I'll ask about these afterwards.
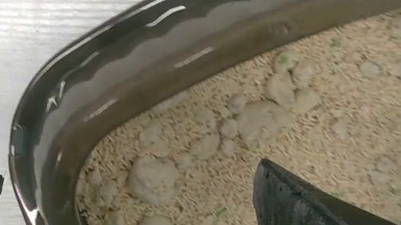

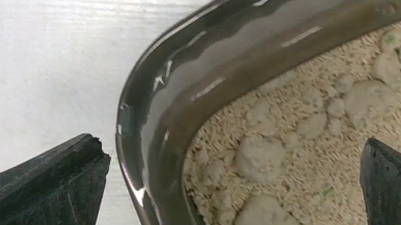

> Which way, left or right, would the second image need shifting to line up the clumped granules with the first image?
Left
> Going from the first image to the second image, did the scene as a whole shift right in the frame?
Yes
